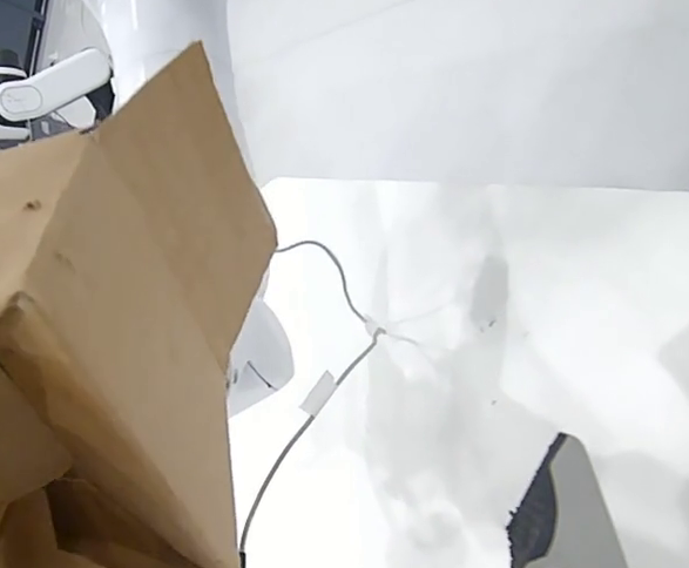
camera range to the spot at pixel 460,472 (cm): 39.0
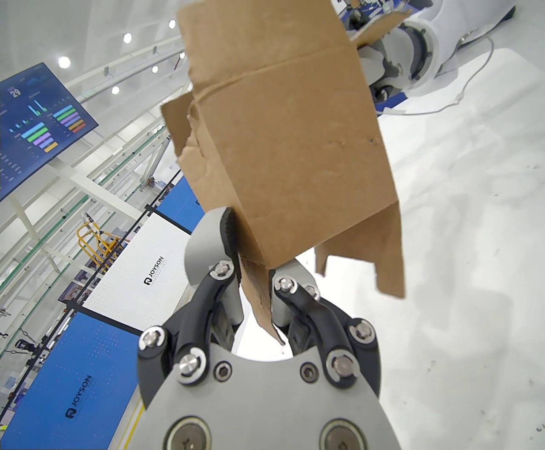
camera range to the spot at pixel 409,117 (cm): 45.0
